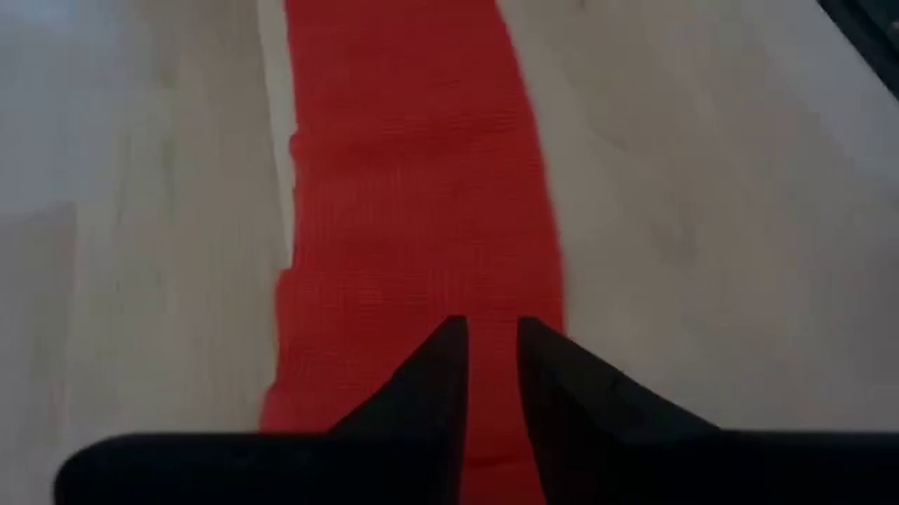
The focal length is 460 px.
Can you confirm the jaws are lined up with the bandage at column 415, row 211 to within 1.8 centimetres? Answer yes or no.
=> no
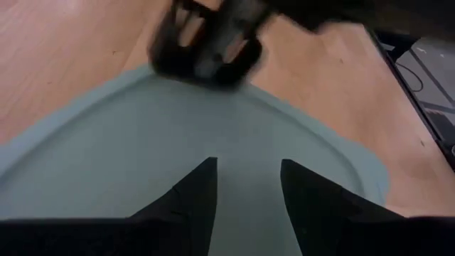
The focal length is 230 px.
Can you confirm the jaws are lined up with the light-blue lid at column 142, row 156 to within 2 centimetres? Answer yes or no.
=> no
